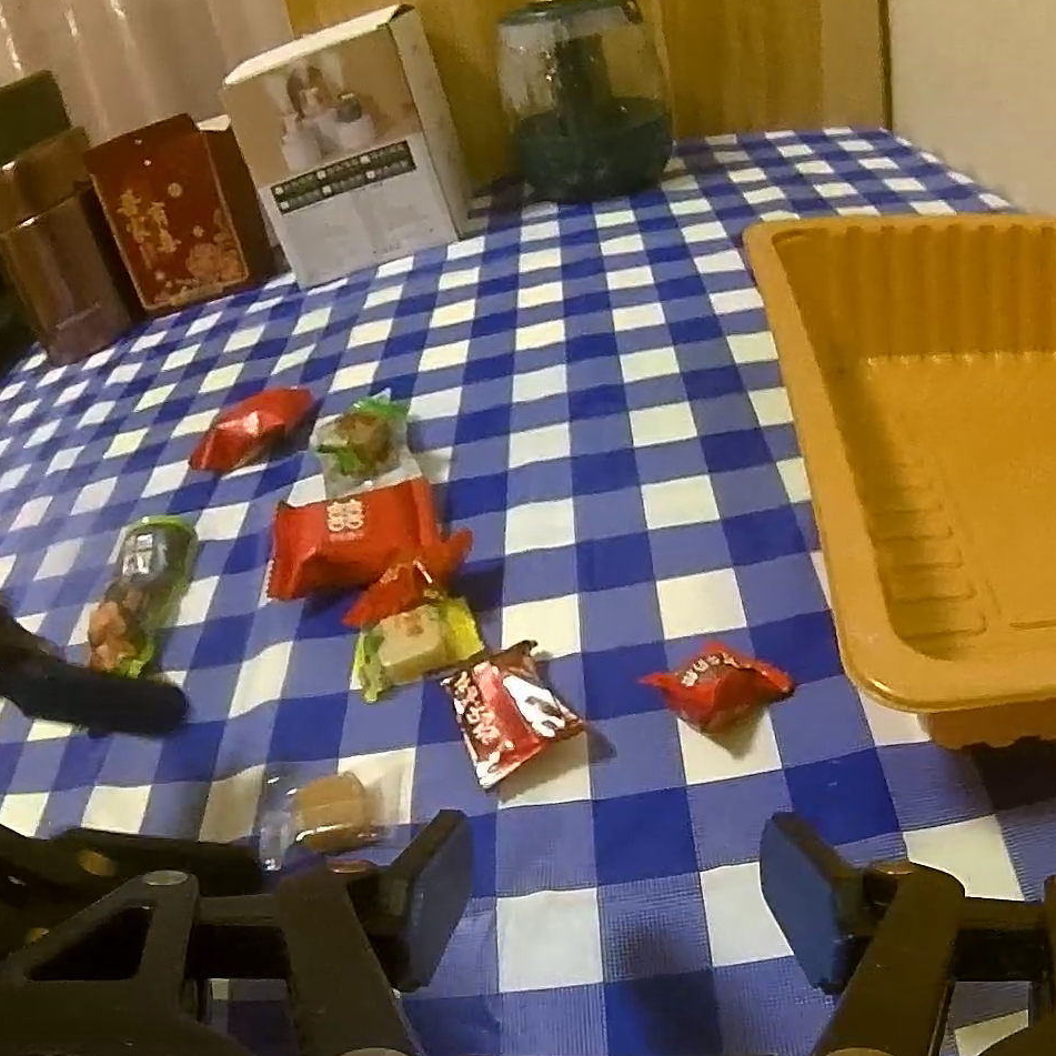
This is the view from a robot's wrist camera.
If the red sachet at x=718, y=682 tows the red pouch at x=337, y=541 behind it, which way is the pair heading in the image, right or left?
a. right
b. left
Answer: a
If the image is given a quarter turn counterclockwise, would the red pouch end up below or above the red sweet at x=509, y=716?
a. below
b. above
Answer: a
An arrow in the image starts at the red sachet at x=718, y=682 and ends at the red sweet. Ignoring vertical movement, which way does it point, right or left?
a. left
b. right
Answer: a
